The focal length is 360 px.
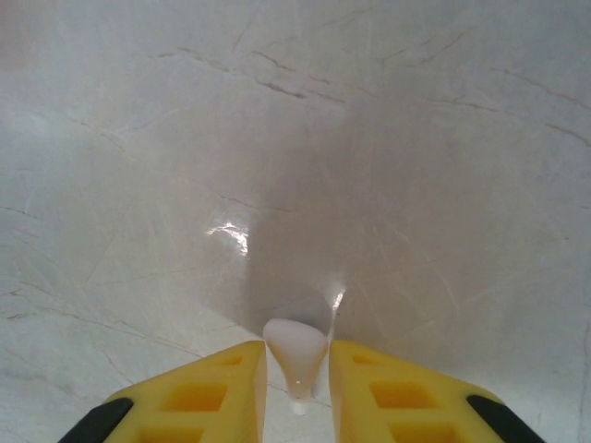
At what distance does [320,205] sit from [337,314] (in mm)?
29

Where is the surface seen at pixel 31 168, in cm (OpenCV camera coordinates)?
(-6.8, -1.4, 9.5)

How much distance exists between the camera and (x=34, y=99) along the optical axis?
8.6 cm

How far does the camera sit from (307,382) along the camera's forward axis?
0.324ft

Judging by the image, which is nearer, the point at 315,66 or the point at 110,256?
the point at 315,66

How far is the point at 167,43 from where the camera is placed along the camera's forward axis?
0.07m

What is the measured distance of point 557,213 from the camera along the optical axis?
2.77 inches

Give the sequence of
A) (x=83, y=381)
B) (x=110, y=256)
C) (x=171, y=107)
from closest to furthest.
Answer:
(x=171, y=107) < (x=110, y=256) < (x=83, y=381)

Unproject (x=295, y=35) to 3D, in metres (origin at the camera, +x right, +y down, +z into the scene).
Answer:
(0.001, -0.035, 0.068)

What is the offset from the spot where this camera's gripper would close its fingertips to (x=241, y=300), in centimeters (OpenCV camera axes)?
(-1.5, -1.4, 0.4)

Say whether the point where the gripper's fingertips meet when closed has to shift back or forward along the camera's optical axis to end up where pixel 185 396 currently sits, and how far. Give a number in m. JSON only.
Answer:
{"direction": "back", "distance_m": 0.022}

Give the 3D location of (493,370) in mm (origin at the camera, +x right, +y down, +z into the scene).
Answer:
(49, 36, 88)

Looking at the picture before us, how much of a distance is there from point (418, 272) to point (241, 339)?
5.2 centimetres

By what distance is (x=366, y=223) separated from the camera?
80mm

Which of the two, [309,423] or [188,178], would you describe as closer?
[188,178]

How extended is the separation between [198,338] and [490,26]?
101mm

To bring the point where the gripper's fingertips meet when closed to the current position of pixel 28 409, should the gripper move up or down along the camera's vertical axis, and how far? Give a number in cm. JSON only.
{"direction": "down", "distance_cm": 3.9}

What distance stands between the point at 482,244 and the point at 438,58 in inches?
1.51

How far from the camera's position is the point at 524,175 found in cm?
6.9

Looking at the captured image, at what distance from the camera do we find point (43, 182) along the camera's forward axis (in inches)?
3.77

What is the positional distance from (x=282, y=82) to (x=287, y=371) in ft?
0.24

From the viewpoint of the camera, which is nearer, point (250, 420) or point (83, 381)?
point (250, 420)

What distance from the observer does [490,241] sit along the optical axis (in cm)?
7.5

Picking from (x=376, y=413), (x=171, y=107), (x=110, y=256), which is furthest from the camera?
(x=110, y=256)

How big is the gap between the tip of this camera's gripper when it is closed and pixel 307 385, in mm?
12

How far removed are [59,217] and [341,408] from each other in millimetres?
88

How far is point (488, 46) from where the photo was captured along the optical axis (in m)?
0.06
